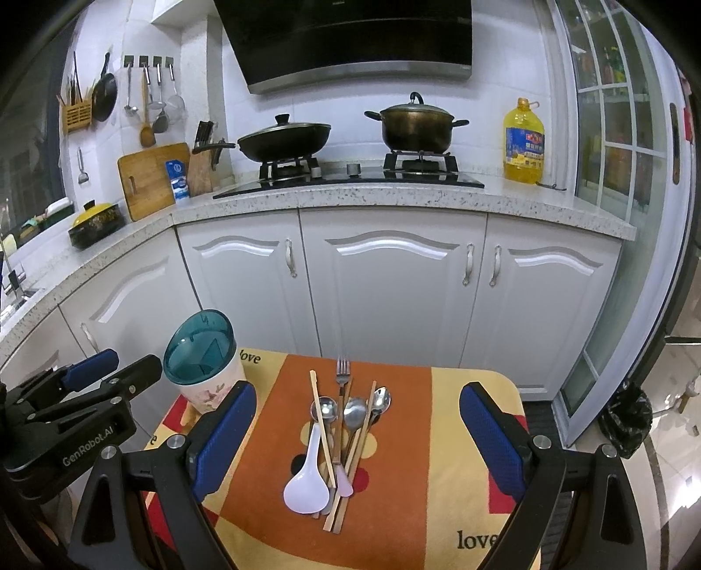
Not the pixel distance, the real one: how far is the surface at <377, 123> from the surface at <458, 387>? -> 103.4 centimeters
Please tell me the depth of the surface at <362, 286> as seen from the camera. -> 70.8 centimeters
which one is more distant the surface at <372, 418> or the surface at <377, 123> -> the surface at <377, 123>
